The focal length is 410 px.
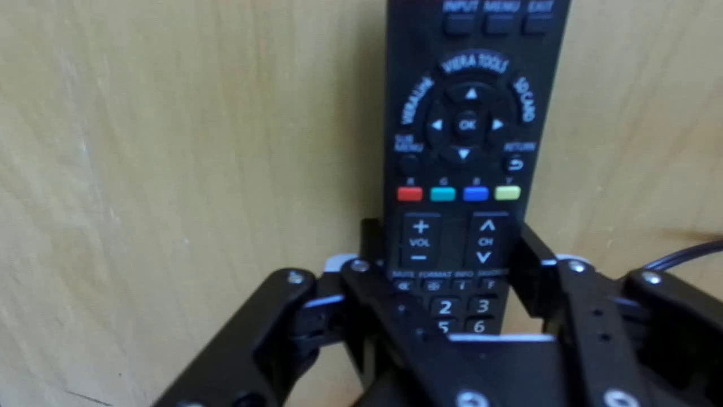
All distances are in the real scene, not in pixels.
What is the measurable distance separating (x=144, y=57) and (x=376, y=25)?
79 millimetres

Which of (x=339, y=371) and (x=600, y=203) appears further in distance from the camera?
(x=339, y=371)

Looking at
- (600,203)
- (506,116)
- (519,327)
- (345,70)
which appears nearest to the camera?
(506,116)

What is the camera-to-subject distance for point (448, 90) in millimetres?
119

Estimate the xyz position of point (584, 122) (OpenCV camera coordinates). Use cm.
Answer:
(8.4, -3.2, 15.9)

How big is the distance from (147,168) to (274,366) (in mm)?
101

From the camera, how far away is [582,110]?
0.157m

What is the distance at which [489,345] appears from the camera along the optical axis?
0.311 ft

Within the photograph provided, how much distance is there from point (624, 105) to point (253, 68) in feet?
0.453

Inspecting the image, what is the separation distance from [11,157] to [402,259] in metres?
0.149

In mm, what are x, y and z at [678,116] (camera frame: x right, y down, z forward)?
(121, -34, 160)

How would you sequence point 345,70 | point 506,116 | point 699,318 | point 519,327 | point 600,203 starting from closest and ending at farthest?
point 699,318 < point 506,116 < point 345,70 < point 600,203 < point 519,327

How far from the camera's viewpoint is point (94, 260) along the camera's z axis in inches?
6.85

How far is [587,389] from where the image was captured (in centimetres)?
7.1

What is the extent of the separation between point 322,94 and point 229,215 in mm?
62

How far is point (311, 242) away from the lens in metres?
0.175

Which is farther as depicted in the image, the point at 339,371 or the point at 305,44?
the point at 339,371

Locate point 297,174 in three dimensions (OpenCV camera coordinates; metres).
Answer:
(-0.026, -0.012, 0.162)

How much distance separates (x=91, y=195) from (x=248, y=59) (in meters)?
0.083

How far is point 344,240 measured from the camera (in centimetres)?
17.6

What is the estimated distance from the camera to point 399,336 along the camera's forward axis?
0.088 metres

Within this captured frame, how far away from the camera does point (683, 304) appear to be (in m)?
0.105

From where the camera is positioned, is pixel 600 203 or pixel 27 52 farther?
pixel 600 203
